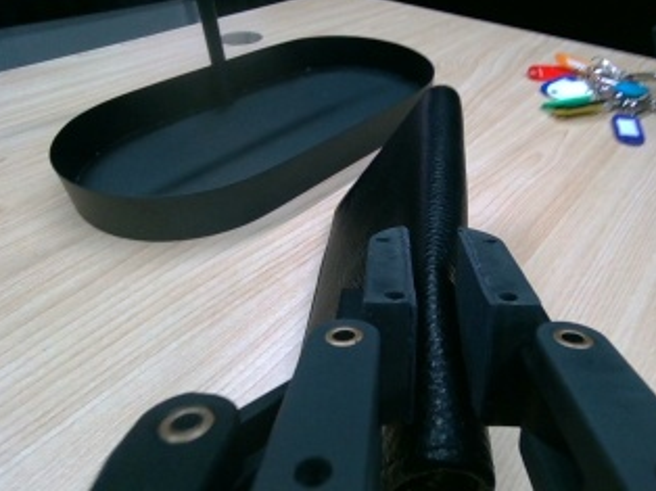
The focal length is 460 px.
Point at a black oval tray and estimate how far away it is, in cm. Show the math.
Pixel: (180, 159)
Edge pixels: (71, 196), (432, 76)
Size in the image = √((432 − 71)² + (196 − 76)²) = 380 px
Real size ≈ 28.2 cm
Depth = focal length × real size ÷ size in the image = 460 × 28.2 ÷ 380 = 34.1 cm
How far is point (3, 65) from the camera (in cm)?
129.6
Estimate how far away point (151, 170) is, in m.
0.308
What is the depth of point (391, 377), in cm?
7.9
